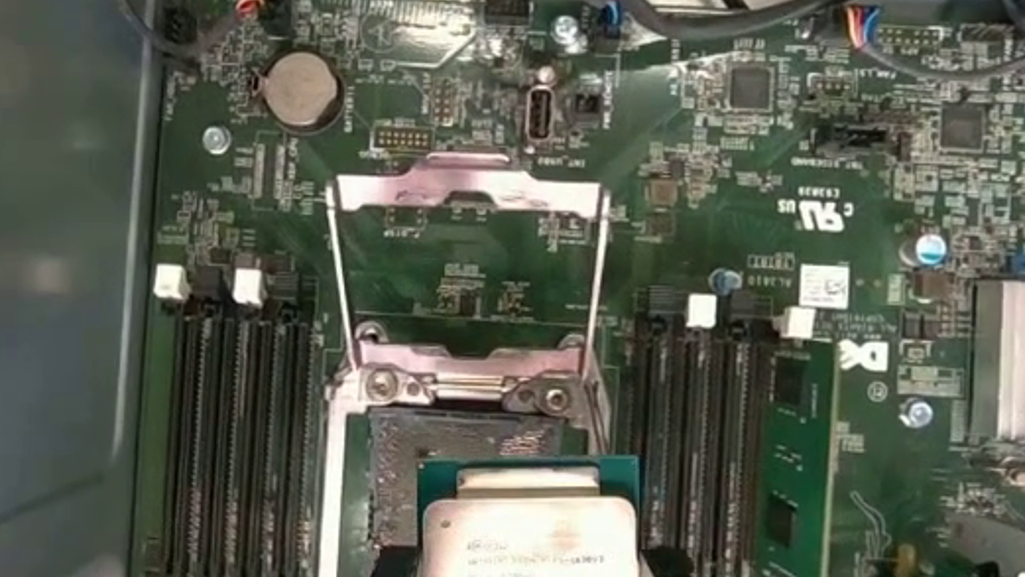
How many inches is the coin battery from the camera along each axis? The axes are x right, y down, z forward; give signed x, y, z.

(-1.9, -2.0, 8.3)

